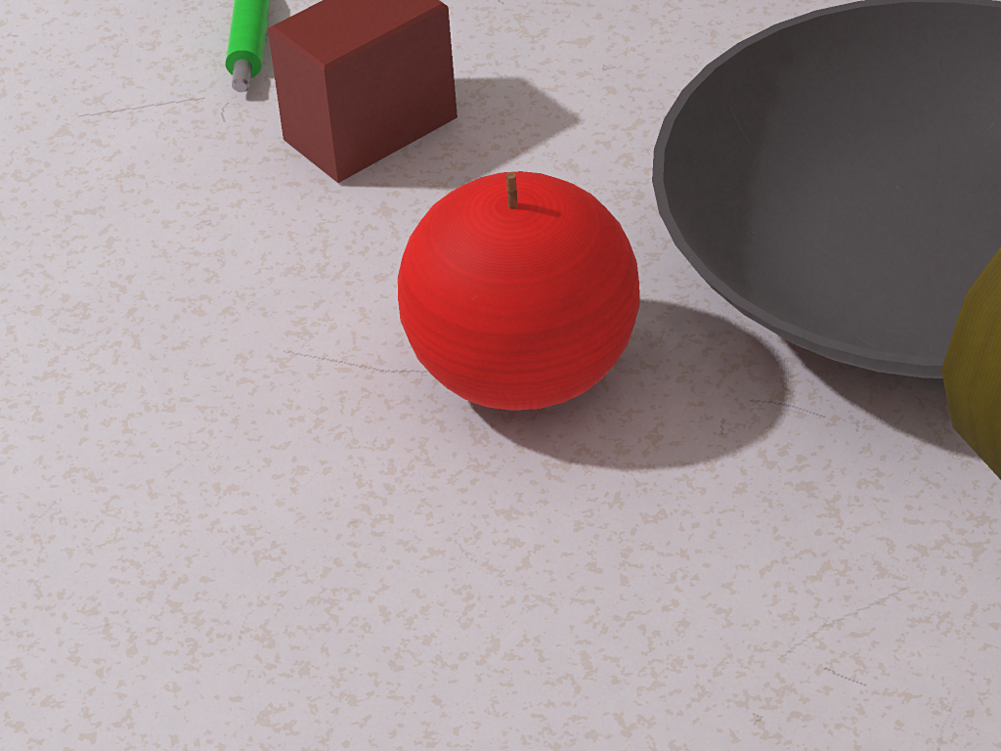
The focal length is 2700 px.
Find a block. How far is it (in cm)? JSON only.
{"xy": [362, 79], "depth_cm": 77.2}
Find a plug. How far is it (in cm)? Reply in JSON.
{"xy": [246, 41], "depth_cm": 82.4}
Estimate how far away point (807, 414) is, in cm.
71.2
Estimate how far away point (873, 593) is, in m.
0.666
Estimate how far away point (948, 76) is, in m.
0.786
